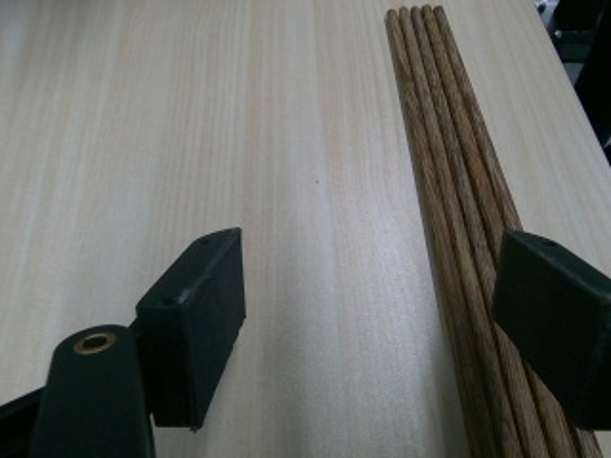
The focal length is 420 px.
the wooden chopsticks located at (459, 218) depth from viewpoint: 13.0 centimetres.
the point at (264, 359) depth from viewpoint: 11.5 centimetres.
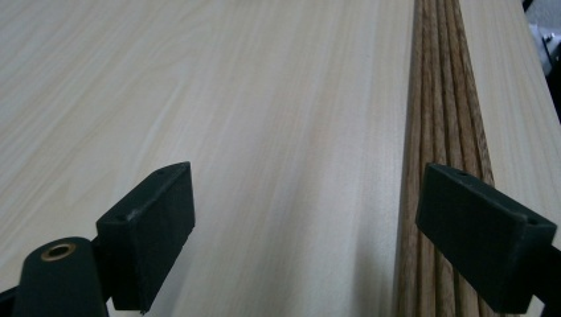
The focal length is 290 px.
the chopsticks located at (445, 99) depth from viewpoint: 16.8 centimetres.
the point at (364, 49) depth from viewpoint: 19.9 centimetres.
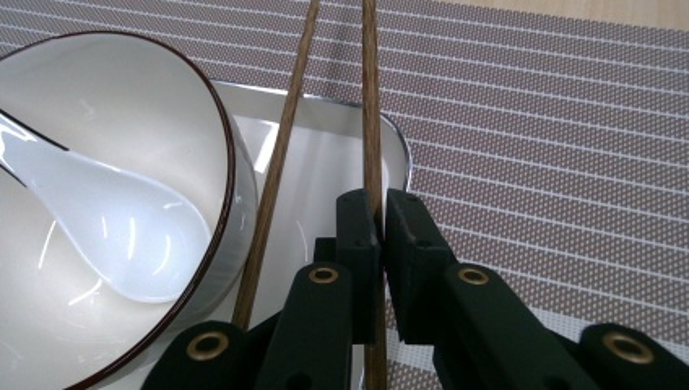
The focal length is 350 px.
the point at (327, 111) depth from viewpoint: 16.4 centimetres.
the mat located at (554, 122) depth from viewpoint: 16.7 centimetres.
